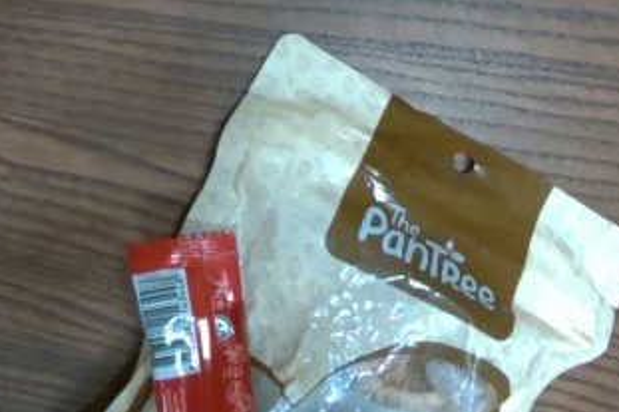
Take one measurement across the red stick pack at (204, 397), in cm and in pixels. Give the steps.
Real size ~ 2.8 cm
Edges: (158, 403), (251, 392)
Size in pixels = sqrt((251 - 158)**2 + (403 - 392)**2) = 94 px
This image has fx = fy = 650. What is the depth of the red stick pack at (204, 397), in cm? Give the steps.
Distance from the camera = focal length * real size / size in pixels = 650 * 2.8 / 94 = 19.4 cm
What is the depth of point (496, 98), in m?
0.23
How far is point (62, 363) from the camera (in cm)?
21.7
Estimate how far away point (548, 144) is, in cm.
23.8
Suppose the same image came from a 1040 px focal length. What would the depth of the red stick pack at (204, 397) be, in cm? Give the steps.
Distance from the camera = focal length * real size / size in pixels = 1040 * 2.8 / 94 = 31.0 cm
